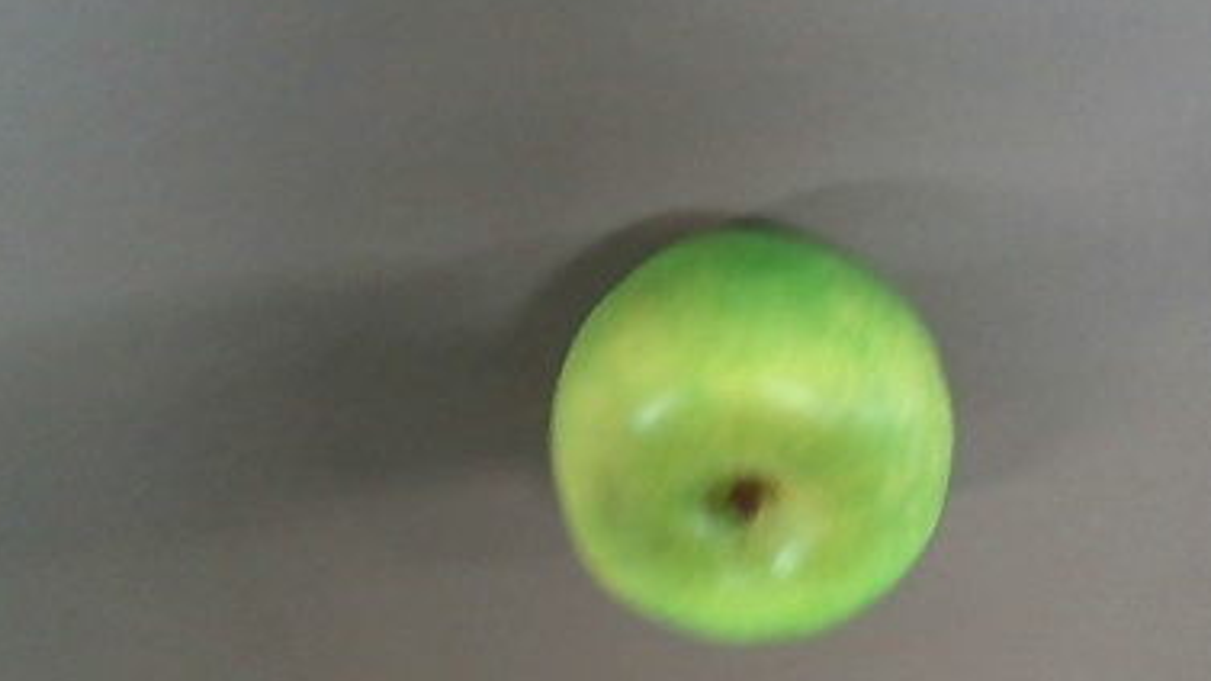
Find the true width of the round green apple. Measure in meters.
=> around 0.081 meters
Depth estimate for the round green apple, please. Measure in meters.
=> around 0.236 meters
